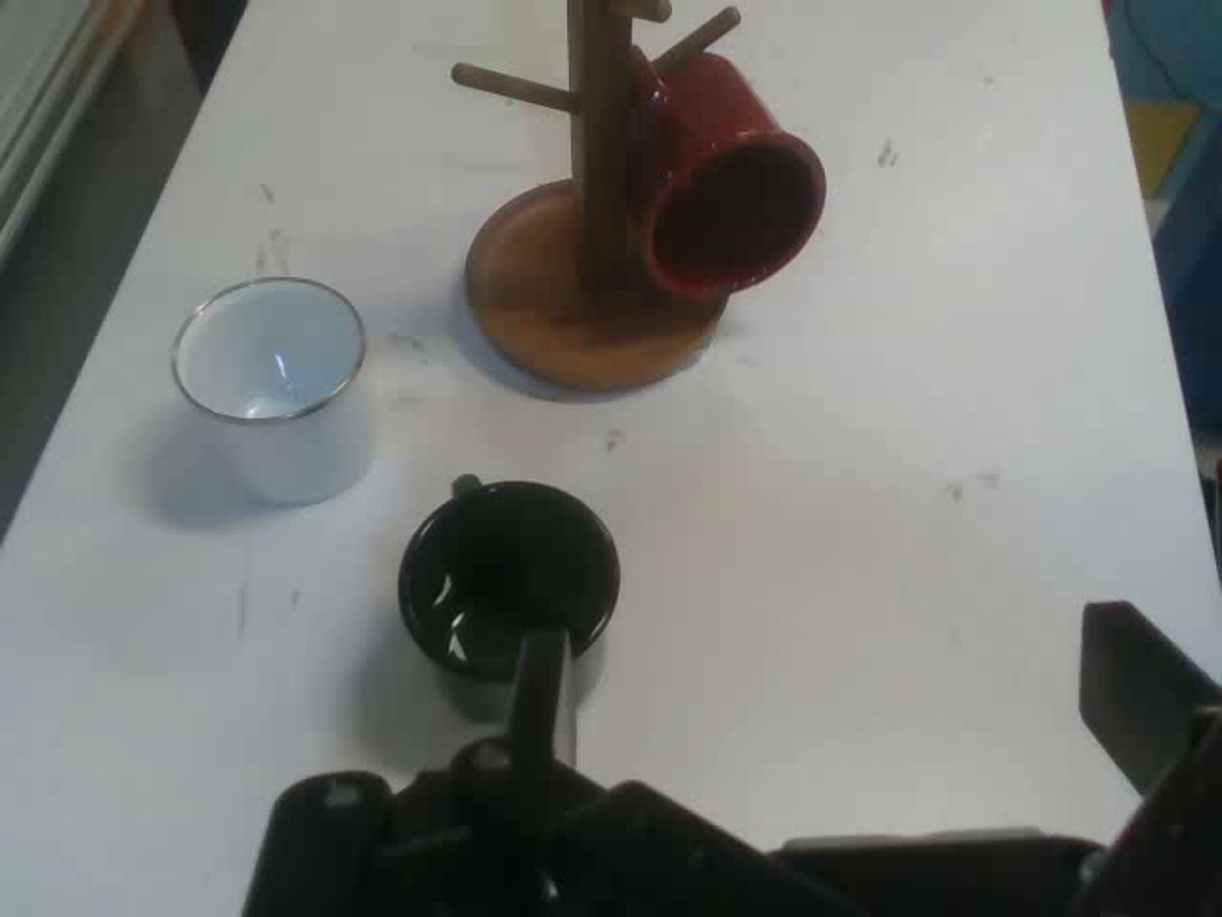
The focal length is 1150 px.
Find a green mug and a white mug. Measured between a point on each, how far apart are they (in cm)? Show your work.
Green mug: pixel (508, 577), depth ≈ 51.7 cm
White mug: pixel (273, 379), depth ≈ 57.4 cm
Offset across the image ≈ 15.3 cm
Depth offset = 57.4 - 51.7 = 5.7 cm
Total distance = √(offset across the image² + depth offset²) = √(15.3² + 5.7²) = 16.3 cm
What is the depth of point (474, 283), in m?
0.635
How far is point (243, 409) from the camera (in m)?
0.564
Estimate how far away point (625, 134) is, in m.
0.550
